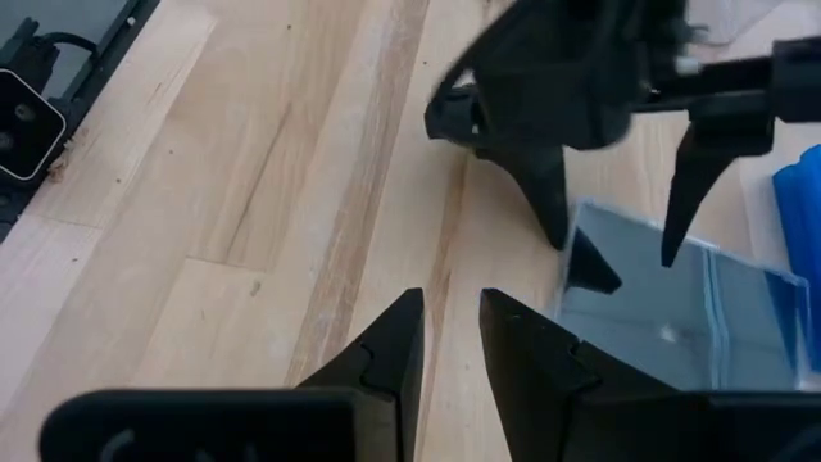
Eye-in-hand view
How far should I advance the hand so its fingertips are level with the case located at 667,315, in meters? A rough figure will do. About 0.10 meters
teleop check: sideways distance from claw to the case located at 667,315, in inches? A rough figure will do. Right 5 inches
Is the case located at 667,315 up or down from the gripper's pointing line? Down
